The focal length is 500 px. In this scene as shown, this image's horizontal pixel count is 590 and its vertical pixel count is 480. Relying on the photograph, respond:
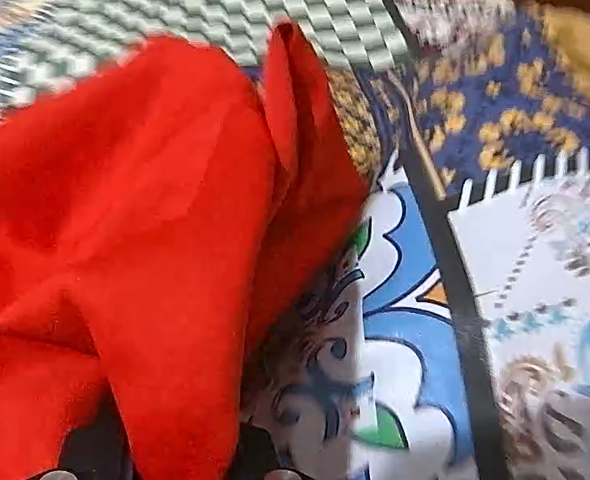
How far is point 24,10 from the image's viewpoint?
1.171ft

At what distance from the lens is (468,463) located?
0.121 m

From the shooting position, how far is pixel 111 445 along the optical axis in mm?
81

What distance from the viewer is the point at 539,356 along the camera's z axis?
0.427 feet

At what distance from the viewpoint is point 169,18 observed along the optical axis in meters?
0.321

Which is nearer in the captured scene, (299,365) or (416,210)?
(299,365)

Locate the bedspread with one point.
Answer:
(540,253)

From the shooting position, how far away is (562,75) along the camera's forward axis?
19.7 centimetres

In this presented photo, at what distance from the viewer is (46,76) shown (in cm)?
28.5

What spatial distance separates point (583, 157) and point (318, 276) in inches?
4.41

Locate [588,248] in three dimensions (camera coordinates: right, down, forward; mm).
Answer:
(98, 1, 144)

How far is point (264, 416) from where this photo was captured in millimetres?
148

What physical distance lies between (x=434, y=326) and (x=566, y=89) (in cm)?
12.8

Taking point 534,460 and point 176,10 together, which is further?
point 176,10

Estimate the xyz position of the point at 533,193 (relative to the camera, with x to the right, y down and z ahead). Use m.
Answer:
(0.084, -0.016, 0.159)

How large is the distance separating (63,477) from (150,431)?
17 mm

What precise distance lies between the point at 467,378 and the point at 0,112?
12.02 inches

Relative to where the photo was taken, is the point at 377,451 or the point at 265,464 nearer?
the point at 265,464
